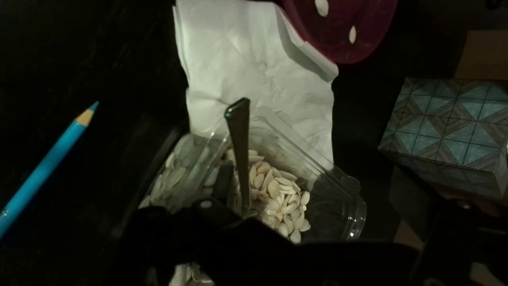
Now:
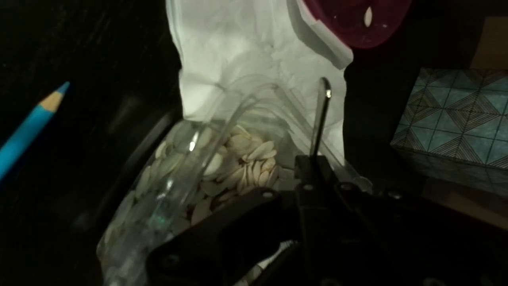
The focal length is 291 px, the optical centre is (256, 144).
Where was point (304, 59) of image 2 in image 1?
[295, 74]
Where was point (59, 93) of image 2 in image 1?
[91, 111]
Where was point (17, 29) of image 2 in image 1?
[59, 61]
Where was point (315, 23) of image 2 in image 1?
[303, 44]
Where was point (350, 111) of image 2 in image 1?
[338, 119]
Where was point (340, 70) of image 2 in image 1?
[328, 82]
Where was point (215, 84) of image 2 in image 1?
[217, 99]
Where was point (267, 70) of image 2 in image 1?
[262, 86]
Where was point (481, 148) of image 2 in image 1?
[458, 151]
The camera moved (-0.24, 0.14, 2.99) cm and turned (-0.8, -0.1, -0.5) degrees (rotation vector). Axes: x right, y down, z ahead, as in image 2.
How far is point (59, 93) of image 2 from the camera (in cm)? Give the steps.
Match in image 1: (91, 111)
Lens distortion: small
Corrected for the turn = (91, 111) rotated by (0.8, 0.1, 0.5) degrees = (92, 105)
Parallax in x = 92 − 59 = 33 px
Pixels from centre = 92 − 256 = -164 px
Depth = (focal length × move right − pixels from centre × move ahead) ÷ parallax = (291 × (-0.24) − (-164) × 2.99) ÷ 33 = (-69.84 − (-490.36)) ÷ 33 = 420.52 ÷ 33 = 12.7 cm
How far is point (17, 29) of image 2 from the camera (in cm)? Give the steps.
Match in image 1: (59, 61)
Lens distortion: small
Corrected for the turn = (59, 61) rotated by (0.8, 0.1, 0.5) degrees = (60, 55)
Parallax in x = 60 − 17 = 43 px
Pixels from centre = 60 − 256 = -196 px
Depth = (focal length × move right − pixels from centre × move ahead) ÷ parallax = (291 × (-0.24) − (-196) × 2.99) ÷ 43 = (-69.84 − (-586.04)) ÷ 43 = 516.2 ÷ 43 = 12.0 cm
